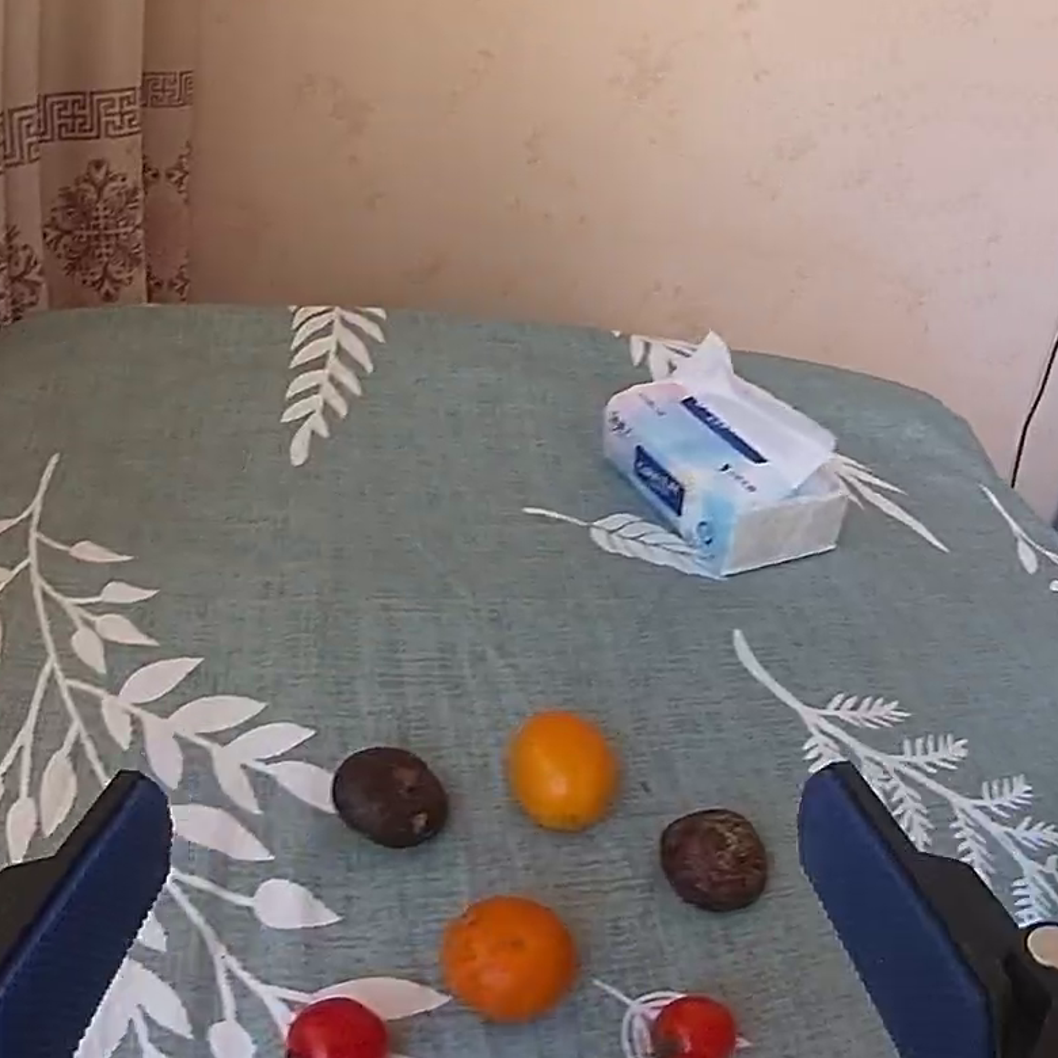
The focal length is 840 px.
If someone assumed the dark round fruit at x=391, y=795 was exactly as large as the tissue pack at x=714, y=452, would they overestimate or underestimate the size of the dark round fruit at x=391, y=795? Return JSON.
Answer: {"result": "overestimate"}
Using a depth slice that isolates whichever of the dark round fruit at x=391, y=795 and the tissue pack at x=714, y=452 is nearer, would the slice exclude the tissue pack at x=714, y=452? Return JSON.
Answer: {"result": "yes"}
Imagine walking toward the camera from a point far beyond both objects along its line of sight. Which would you reach first, the dark round fruit at x=391, y=795 or the tissue pack at x=714, y=452? Return JSON.
Answer: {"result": "the tissue pack"}
To push the tissue pack at x=714, y=452 away from the dark round fruit at x=391, y=795, which side of the tissue pack at x=714, y=452 does my hand go on, right or left, from the camera's view? Return JSON.
Answer: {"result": "left"}
Suppose the robot's fingers can barely span the tissue pack at x=714, y=452. Would they span the dark round fruit at x=391, y=795? Return JSON.
Answer: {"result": "yes"}
